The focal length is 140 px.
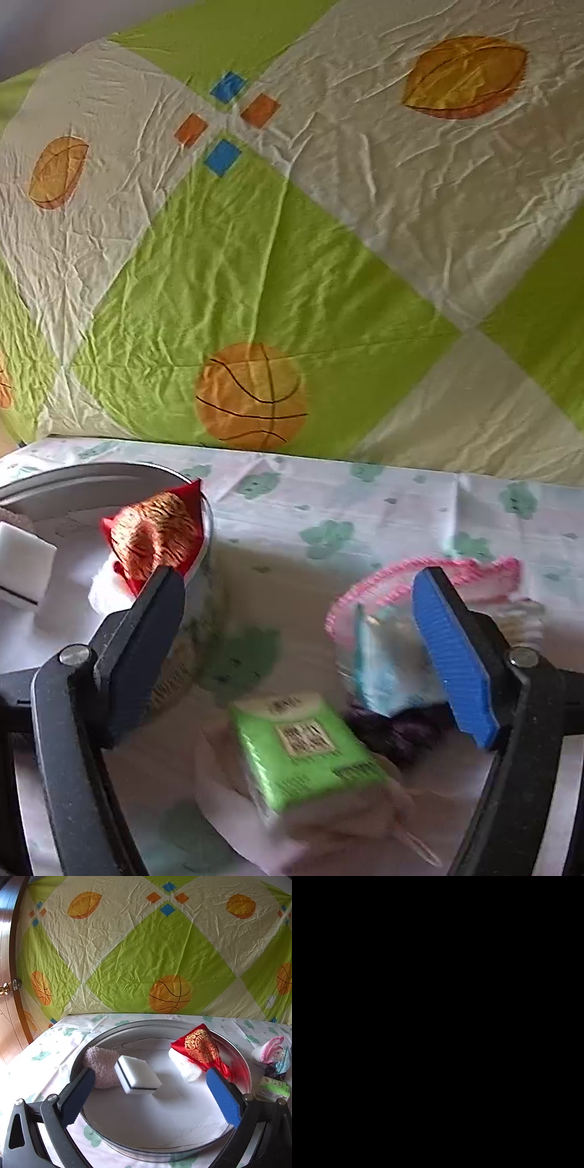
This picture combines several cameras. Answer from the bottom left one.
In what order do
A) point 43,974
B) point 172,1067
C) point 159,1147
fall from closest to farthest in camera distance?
point 159,1147 → point 172,1067 → point 43,974

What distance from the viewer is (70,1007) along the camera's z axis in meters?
0.508

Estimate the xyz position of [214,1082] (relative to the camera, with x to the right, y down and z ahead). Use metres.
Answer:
(0.054, 0.047, 0.089)

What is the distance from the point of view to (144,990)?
447 millimetres

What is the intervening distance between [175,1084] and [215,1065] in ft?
0.250

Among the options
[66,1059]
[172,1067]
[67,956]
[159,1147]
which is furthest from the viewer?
[67,956]

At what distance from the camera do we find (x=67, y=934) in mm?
367

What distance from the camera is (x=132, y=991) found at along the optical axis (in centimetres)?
45.3

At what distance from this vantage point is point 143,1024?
1.001 feet

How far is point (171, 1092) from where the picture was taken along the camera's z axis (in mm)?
196

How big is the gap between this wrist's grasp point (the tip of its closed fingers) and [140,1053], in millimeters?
163

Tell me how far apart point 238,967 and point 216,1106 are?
1.434ft

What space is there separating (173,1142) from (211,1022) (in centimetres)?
40.2

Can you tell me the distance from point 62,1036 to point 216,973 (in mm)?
537

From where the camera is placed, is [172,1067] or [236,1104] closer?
[236,1104]

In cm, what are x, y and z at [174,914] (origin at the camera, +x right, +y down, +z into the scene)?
(8.3, -33.6, 32.1)

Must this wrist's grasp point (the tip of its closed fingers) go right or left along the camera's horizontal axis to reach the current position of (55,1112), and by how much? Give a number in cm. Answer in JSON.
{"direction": "left", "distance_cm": 5.5}

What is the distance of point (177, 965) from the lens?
0.396 m

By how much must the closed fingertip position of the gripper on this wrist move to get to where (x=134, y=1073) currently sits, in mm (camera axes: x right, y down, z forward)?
(-20, 27, 49)

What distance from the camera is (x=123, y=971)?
16.64 inches

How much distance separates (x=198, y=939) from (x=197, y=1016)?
10.74 inches

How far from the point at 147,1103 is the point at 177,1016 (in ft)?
1.153

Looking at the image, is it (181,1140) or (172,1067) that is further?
(172,1067)

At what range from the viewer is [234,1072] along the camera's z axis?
18.6 cm

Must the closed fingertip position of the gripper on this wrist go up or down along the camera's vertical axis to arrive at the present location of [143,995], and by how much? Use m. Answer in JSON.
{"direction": "up", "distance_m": 0.132}

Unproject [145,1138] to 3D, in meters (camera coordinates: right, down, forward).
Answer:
(-0.002, 0.145, 0.125)

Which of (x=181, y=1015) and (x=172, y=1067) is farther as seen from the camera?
(x=181, y=1015)
